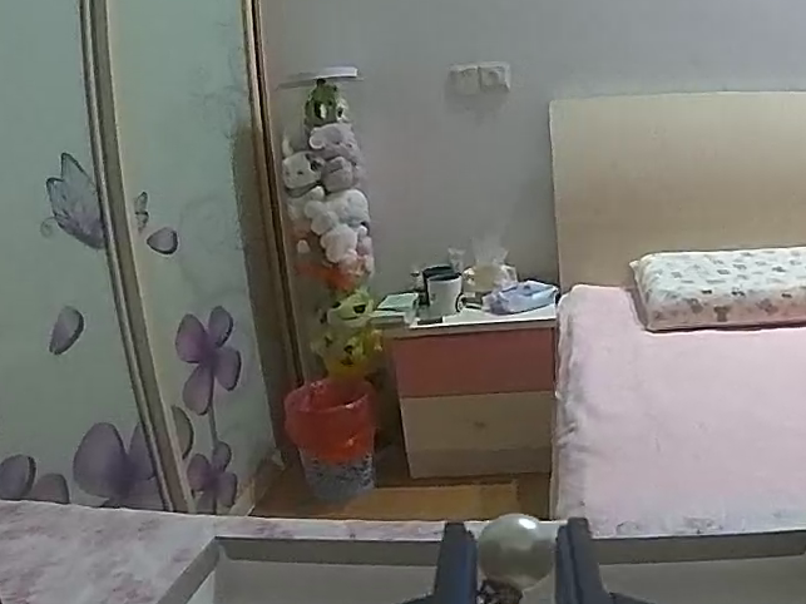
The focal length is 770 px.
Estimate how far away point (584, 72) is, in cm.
220.1
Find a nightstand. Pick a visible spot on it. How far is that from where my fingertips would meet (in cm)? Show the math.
Where the fingertips would meet: at (522, 570), depth ≈ 12.9 cm
Nightstand: at (473, 380), depth ≈ 211.9 cm
Ahead = object depth - fingertip depth = 211.9 - 12.9 = 199.0 cm
Right of the fingertips ≈ -11.9 cm
Down from the fingertips ≈ 2.4 cm
Total distance = √(ahead² + right² + down²) = √(199.0² + (-11.9)² + 2.4²) = 199.4 cm
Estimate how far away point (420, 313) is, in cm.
215.7
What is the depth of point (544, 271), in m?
2.367
